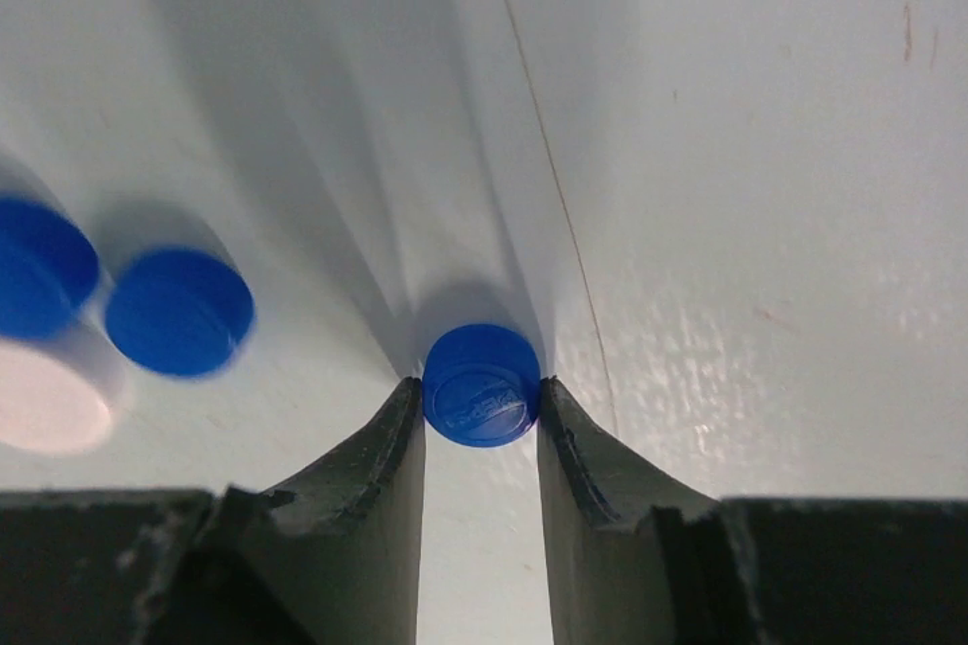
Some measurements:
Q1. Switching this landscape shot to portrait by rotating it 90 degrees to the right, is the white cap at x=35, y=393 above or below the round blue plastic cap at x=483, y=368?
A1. above

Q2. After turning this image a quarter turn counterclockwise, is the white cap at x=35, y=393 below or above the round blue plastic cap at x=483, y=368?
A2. below

